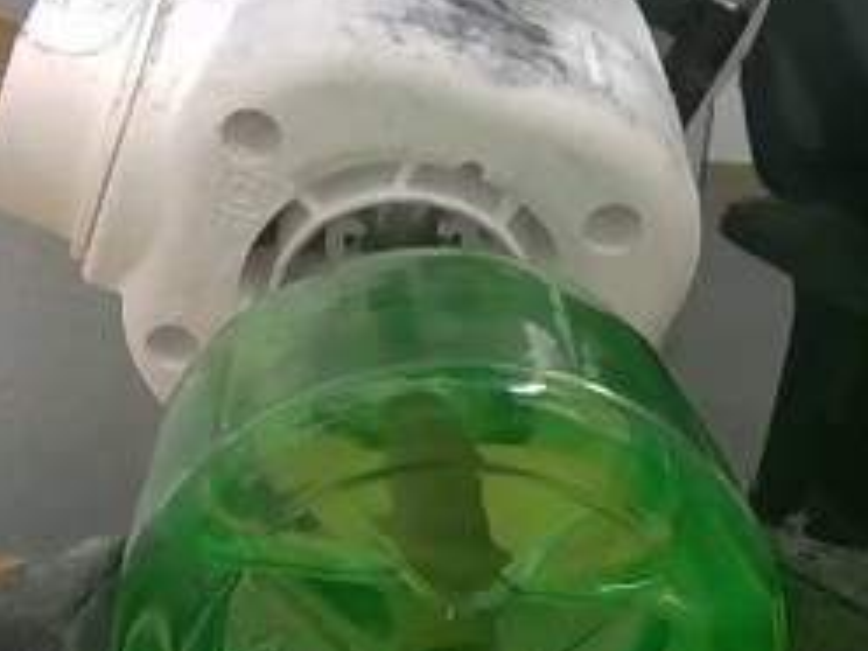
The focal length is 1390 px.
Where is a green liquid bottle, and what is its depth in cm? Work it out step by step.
Position in the image: (449, 621)
Edge pixels: (124, 589), (778, 589)
Size in pixels = 778 − 124 = 654 px
Physical size ≈ 4.1 cm
Depth = focal length × physical size ÷ size in pixels = 1390 × 4.1 ÷ 654 = 8.7 cm
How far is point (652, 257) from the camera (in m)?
0.123
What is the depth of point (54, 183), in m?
0.129
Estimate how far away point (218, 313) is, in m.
0.127
